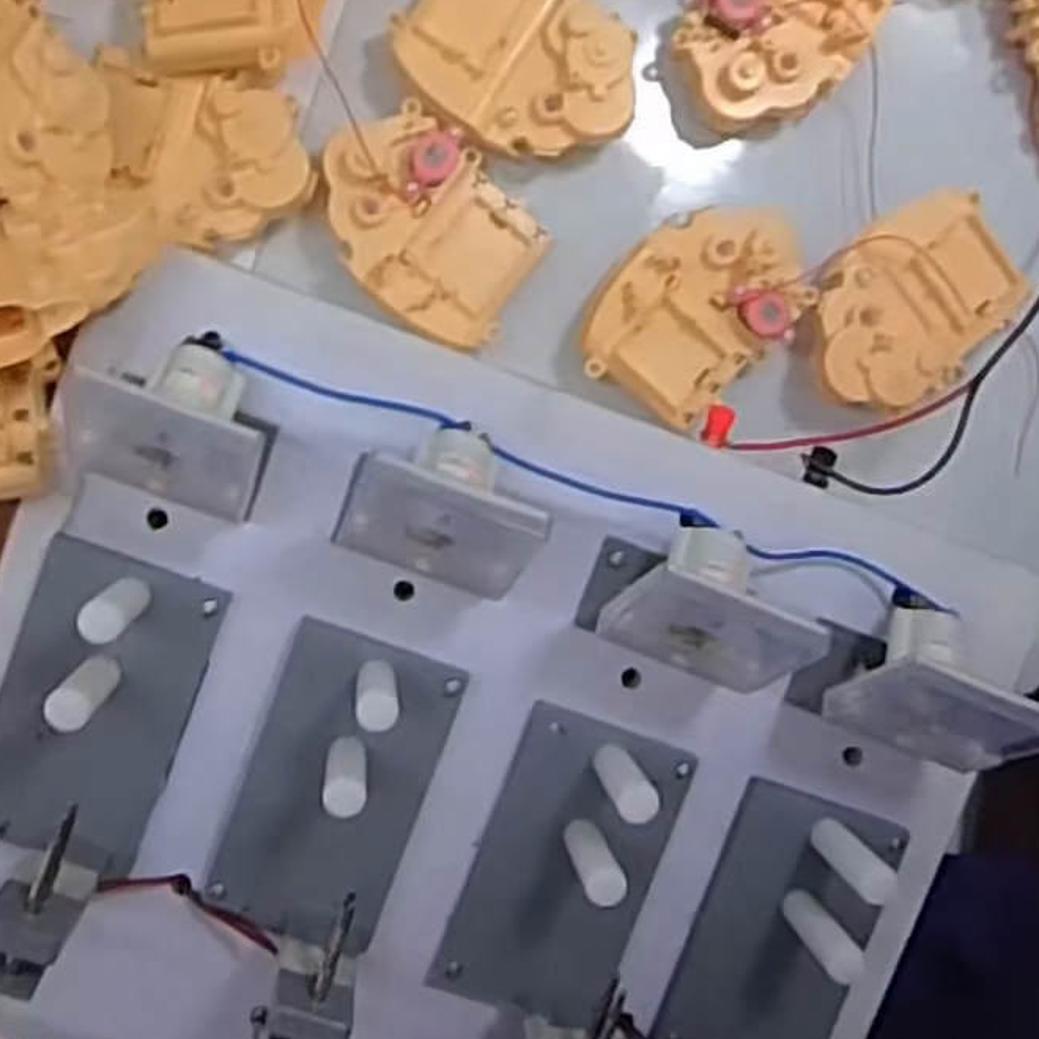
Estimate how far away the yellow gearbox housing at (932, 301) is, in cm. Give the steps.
Opposite edges: (817, 376), (1013, 264)
True size ~ 9.9 cm
Apparent size = sqrt((1013 - 817)**2 + (376 - 264)**2) = 226 px
Focal length ~ 1120 px
Depth = focal length * true size / apparent size = 1120 * 9.9 / 226 = 49.1 cm
